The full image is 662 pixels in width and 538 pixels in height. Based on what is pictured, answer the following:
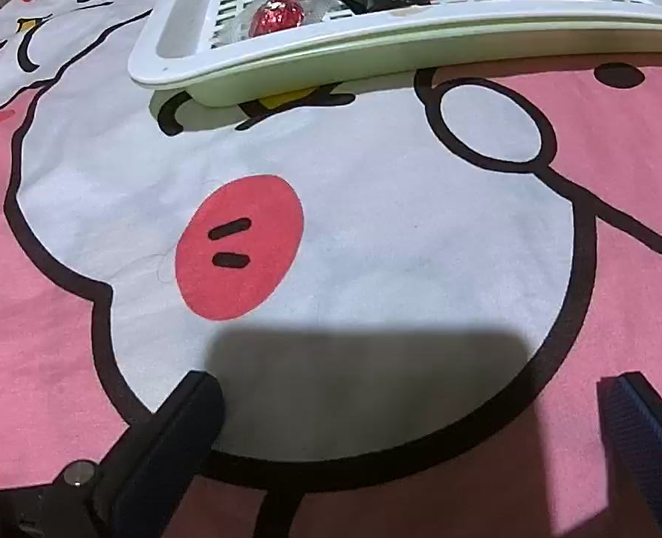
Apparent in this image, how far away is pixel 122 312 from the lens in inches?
5.51

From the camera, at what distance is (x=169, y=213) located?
160 mm

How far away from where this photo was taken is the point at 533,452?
98 mm

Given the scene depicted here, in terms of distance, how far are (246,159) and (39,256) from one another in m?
0.094

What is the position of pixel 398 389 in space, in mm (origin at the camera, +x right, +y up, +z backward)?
(17, -31, -113)

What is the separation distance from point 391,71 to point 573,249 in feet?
0.365

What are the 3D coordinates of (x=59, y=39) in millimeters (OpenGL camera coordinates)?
(-221, 169, -278)

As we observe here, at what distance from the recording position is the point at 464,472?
0.099 metres

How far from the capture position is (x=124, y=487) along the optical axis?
0.072 metres

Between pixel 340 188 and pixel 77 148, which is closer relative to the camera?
pixel 340 188

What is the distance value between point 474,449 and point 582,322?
4.8 centimetres

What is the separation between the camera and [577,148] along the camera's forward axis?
5.95 inches

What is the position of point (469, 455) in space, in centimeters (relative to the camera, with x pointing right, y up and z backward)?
(3.2, -4.6, -10.1)

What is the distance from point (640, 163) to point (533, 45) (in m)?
0.075

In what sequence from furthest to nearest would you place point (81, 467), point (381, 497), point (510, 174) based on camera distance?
point (510, 174) → point (381, 497) → point (81, 467)

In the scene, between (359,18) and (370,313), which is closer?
(370,313)

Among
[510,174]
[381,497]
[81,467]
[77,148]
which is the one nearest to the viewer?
[81,467]

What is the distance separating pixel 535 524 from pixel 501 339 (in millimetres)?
51

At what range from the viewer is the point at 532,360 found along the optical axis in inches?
4.38

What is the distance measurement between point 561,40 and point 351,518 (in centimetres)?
20.6

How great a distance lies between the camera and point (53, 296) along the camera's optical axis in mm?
146

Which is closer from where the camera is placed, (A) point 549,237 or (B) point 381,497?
(B) point 381,497

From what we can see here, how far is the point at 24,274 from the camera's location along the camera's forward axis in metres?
0.152
